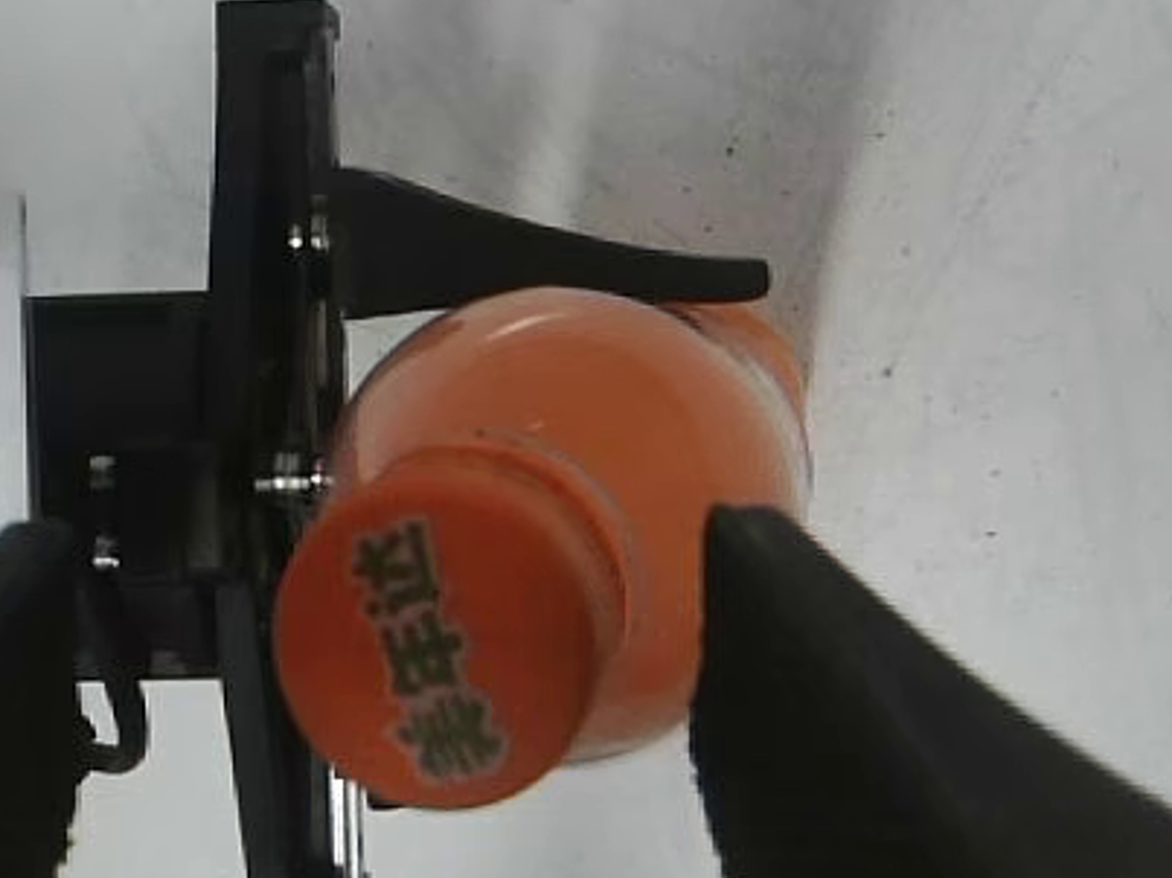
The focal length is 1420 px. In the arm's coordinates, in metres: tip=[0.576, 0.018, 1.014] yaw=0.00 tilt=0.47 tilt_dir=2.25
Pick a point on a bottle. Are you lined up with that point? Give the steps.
Bottle: pixel (492, 585)
Going straight down, the gripper lands at: (391, 626)
Gap right in the image ≈ 0.009 m
Gap up in the image ≈ 0.005 m
Image right, in the arm's axes = (cos(yaw), sin(yaw)) = (cos(0.00), sin(0.00)) = (1.000, 0.000)
Image up, in the arm's axes = (-sin(yaw), cos(yaw)) = (0.000, 1.000)
Move = gap right · image right + gap up · image up = 0.009 · (1.000, 0.000) + 0.005 · (0.000, 1.000) = (0.009, 0.005) m
Target = tip + move = (0.576, 0.018) + (0.009, 0.005) = (0.585, 0.023) m
Distance to move = √(0.009² + 0.005²) = 0.010 m
Lined up (within 0.02 m)? 0.010 < 0.02, so yes
